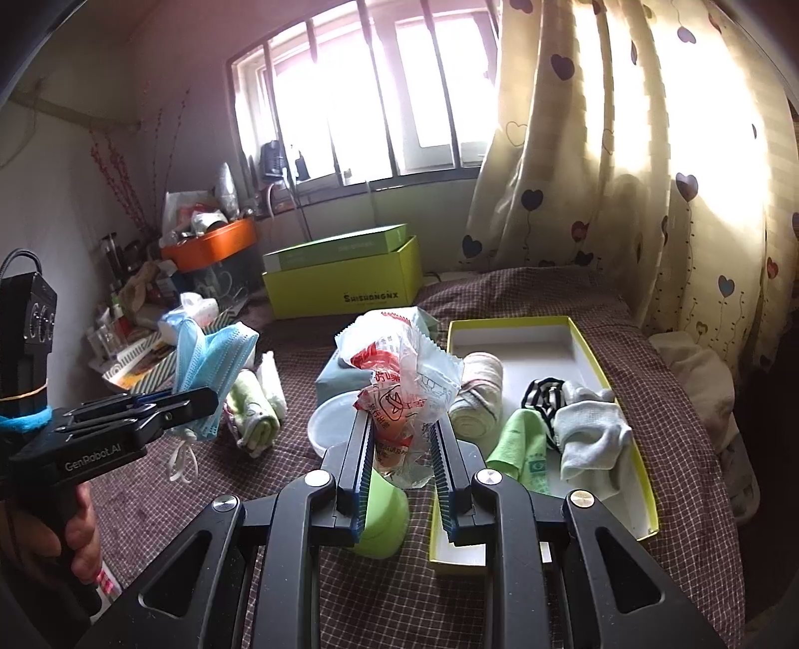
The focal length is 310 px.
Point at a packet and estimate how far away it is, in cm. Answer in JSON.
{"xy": [414, 386], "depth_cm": 11.1}
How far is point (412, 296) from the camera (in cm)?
52.3
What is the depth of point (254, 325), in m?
0.572
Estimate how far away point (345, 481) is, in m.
0.080
